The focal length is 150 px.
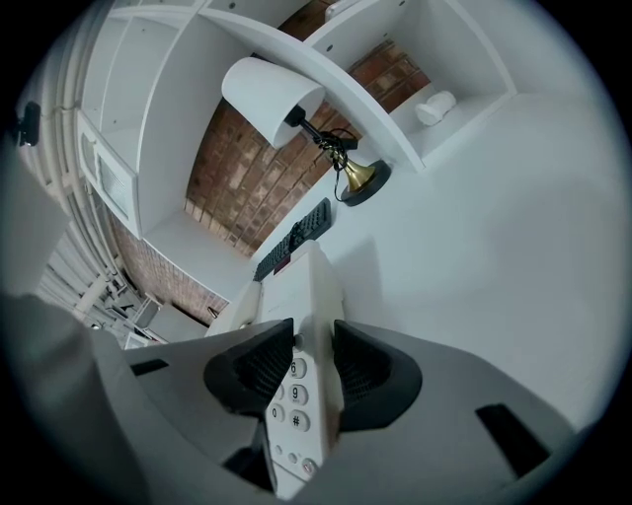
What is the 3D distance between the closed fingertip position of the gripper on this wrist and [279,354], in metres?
0.032

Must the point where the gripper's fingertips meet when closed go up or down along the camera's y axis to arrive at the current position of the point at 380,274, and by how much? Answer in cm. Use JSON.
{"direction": "up", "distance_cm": 2.3}

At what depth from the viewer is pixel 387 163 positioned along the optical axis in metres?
0.304

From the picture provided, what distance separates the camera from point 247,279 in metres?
0.653

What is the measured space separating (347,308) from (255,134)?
1.966 ft

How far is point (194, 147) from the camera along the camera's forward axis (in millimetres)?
384

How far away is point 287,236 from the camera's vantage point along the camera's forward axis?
0.509 meters

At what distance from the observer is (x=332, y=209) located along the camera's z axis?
404mm

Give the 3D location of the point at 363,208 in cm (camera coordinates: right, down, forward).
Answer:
(9.6, -8.0, 28.1)

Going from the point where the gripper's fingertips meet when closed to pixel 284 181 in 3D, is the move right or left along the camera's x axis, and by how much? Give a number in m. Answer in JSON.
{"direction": "left", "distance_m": 0.109}

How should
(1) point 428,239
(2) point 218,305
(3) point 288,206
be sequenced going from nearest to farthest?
1. (1) point 428,239
2. (3) point 288,206
3. (2) point 218,305

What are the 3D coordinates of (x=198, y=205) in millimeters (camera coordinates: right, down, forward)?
(-597, -224, 641)

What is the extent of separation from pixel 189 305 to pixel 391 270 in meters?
2.434

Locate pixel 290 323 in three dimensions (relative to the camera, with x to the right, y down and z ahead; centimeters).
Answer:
(-1.9, 5.7, 10.8)

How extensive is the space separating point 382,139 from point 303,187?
0.361 m

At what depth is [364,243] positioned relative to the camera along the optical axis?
8.74 inches

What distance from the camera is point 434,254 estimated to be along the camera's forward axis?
124mm

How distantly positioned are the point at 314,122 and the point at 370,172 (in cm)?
29.5

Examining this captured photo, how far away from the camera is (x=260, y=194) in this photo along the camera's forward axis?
581 mm

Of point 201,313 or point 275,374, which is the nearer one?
point 275,374

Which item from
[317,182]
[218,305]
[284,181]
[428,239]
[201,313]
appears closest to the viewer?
[428,239]

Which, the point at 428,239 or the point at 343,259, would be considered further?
the point at 343,259

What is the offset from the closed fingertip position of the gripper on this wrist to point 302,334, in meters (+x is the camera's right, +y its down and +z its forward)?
(-0.003, 0.017, 0.006)

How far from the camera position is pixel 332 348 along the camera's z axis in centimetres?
10.8

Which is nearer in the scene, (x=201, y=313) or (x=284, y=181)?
(x=284, y=181)

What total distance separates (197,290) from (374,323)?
171.8cm

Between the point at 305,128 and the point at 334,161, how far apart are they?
0.094 m
